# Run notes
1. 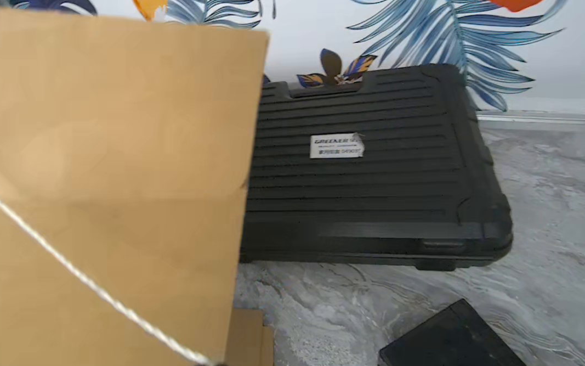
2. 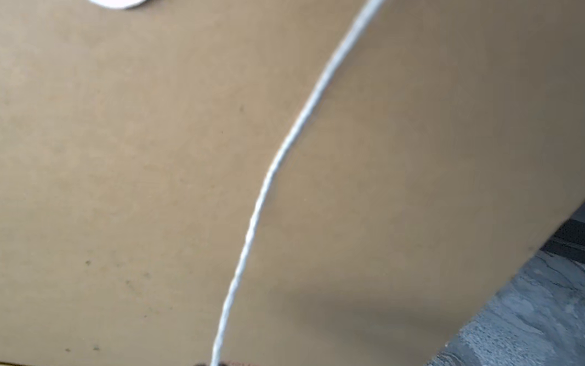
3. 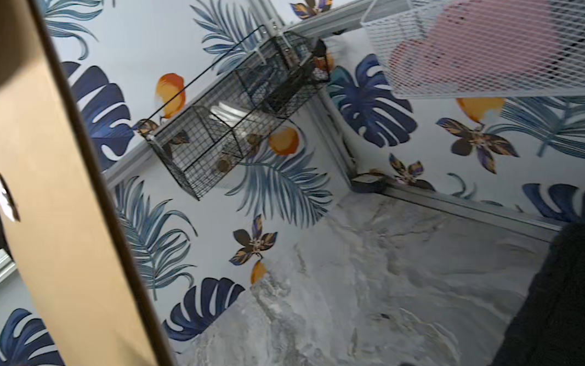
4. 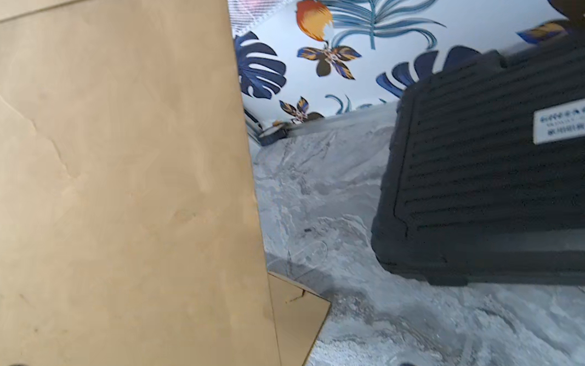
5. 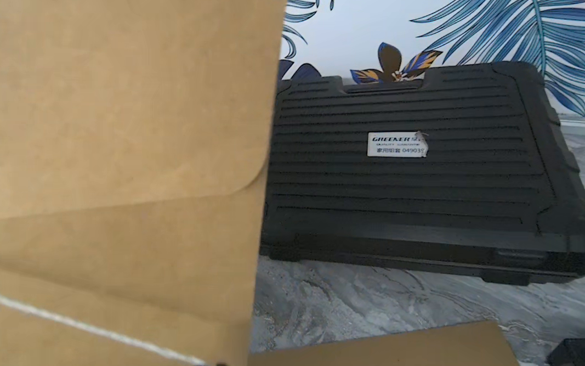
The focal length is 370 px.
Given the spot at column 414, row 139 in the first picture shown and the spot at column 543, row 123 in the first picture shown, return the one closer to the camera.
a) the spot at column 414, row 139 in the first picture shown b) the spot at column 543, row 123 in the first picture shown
a
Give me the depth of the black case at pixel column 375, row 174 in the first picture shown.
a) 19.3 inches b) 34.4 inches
a
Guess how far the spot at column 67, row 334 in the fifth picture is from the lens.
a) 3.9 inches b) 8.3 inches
a
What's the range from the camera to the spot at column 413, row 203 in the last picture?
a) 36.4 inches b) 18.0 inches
b
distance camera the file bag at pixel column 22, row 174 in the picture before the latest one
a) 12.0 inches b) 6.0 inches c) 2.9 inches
b
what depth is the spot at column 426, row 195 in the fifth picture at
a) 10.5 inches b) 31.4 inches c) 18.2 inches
c
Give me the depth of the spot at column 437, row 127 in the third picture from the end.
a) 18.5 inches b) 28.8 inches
b
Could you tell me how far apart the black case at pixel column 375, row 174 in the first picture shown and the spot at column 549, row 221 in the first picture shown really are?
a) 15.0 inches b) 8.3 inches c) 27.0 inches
b
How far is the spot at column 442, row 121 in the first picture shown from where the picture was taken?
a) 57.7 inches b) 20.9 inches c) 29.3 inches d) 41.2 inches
b
